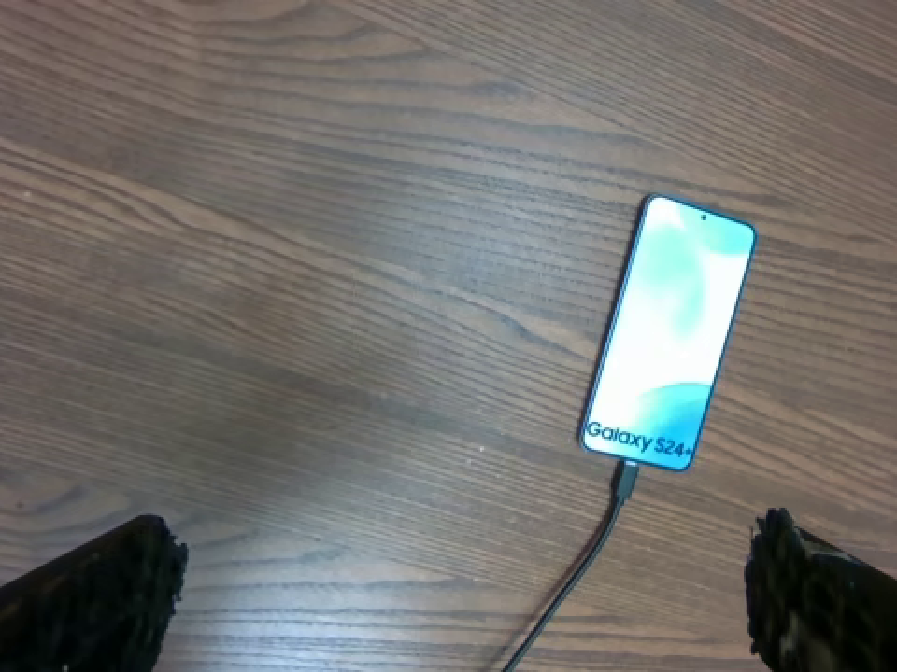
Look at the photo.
In the gripper's forward direction, the gap from the tips to the phone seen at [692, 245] measures 27.8 cm.
To center on the phone, the arm must translate right.
